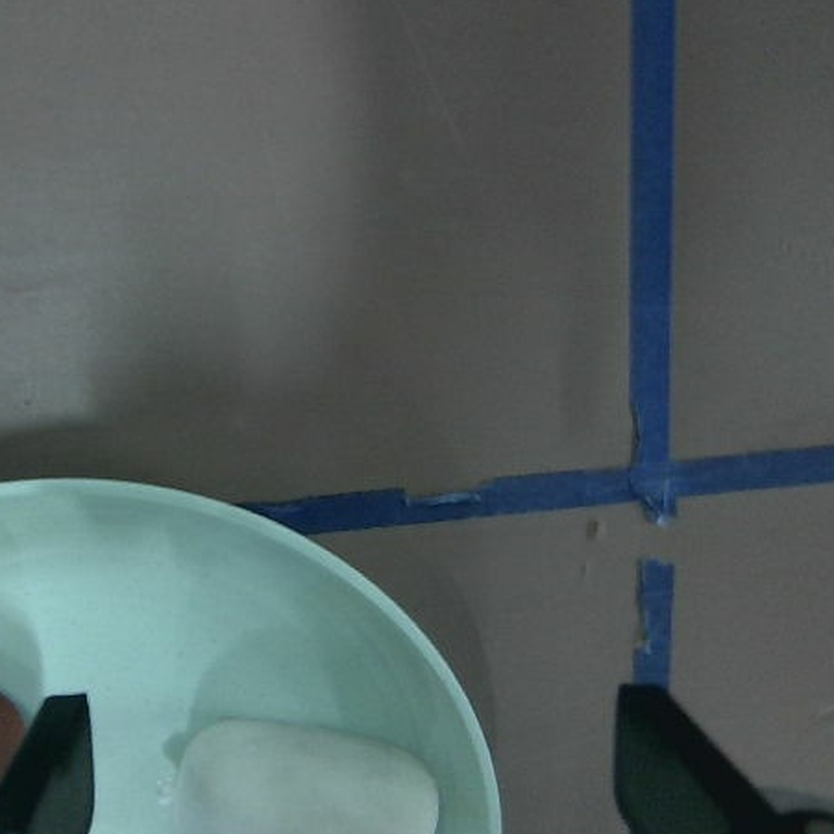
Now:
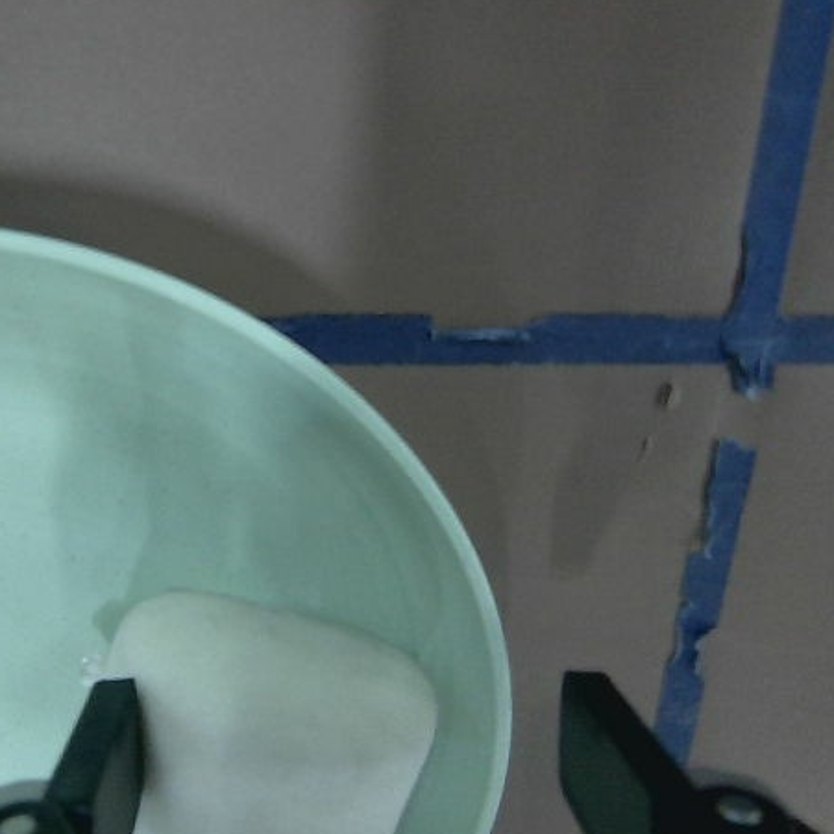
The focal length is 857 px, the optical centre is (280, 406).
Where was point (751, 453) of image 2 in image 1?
[670, 567]
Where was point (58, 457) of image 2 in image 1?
[129, 624]
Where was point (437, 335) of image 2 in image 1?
[410, 502]
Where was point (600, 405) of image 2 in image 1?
[543, 543]
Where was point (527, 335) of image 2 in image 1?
[479, 496]
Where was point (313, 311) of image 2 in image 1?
[314, 494]
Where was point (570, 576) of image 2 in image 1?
[541, 677]
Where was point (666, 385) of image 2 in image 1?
[593, 522]
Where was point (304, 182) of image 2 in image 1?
[296, 404]
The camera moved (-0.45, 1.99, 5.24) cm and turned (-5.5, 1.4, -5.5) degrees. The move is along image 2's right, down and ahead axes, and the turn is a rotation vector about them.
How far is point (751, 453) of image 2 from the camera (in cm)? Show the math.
In image 1: (670, 567)
Lens distortion: small
With the camera's turn undone = (670, 567) rotated by (5.5, -1.4, 5.5) degrees = (627, 516)
Parallax in x = 627 - 751 = -124 px
Pixels from centre = 627 - 280 = 347 px
Depth = (focal length * move right - pixels from centre * move ahead) / parallax = (857 * (-0.45) - 347 * 5.24) / (-124) = (-385.65 - 1818.28) / (-124) = -2203.93 / (-124) = 17.8 cm
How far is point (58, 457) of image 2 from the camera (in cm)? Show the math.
In image 1: (129, 624)
Lens distortion: small
With the camera's turn undone = (129, 624) rotated by (5.5, -1.4, 5.5) degrees = (94, 523)
Parallax in y = 523 - 457 = 66 px
Pixels from centre = 523 - 406 = 117 px
Depth = (focal length * move down - pixels from centre * move ahead) / parallax = (857 * 1.99 - 117 * 5.24) / 66 = (1705.43 - 613.08) / 66 = 1092.35 / 66 = 16.6 cm
